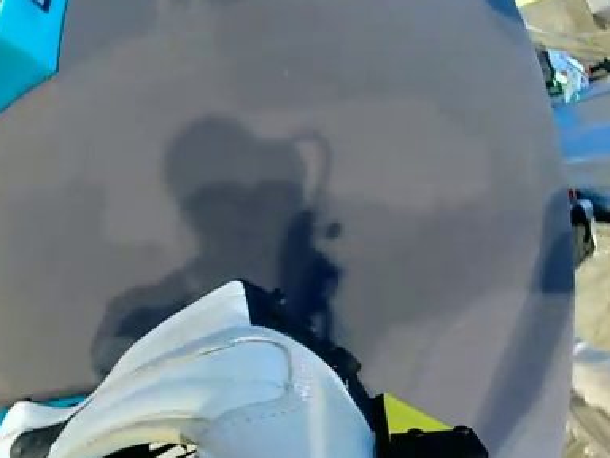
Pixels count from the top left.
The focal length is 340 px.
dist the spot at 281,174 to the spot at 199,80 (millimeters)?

143

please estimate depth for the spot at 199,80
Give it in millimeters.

330

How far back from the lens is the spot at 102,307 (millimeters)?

330

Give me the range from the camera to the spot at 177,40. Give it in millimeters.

325

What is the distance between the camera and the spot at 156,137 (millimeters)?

329

